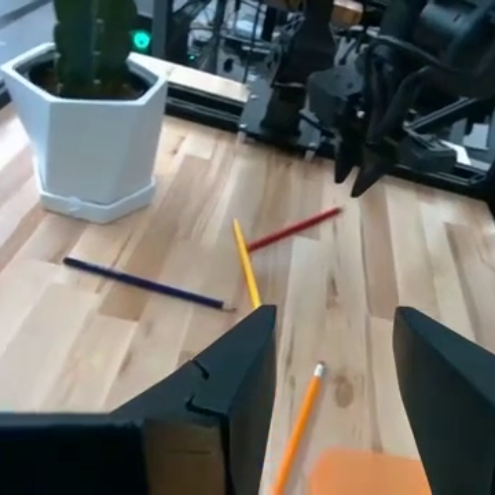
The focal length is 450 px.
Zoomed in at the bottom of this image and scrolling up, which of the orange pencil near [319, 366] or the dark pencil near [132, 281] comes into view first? the orange pencil
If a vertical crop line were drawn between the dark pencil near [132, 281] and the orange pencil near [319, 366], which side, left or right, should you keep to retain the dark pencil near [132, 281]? left
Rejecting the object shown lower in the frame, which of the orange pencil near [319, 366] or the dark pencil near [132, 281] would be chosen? the dark pencil
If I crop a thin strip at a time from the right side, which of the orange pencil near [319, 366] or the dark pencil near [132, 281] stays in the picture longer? the dark pencil
